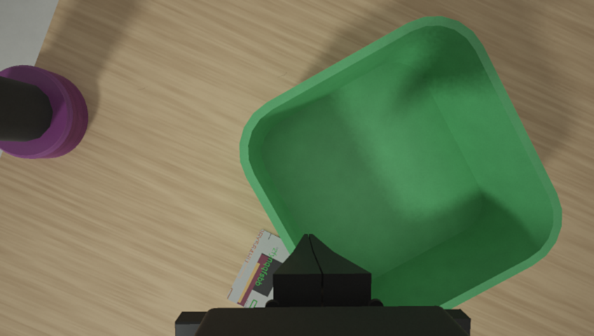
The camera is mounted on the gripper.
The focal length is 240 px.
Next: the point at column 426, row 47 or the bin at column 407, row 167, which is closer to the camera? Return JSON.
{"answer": "point at column 426, row 47"}

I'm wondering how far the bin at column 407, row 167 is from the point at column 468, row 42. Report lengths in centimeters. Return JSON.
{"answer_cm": 11.8}

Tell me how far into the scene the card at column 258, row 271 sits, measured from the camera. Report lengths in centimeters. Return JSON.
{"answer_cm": 25.6}

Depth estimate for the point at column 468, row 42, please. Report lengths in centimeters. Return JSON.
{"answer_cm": 17.4}

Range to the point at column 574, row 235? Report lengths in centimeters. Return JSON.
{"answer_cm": 25.5}

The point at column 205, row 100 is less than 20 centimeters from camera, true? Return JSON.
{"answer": false}

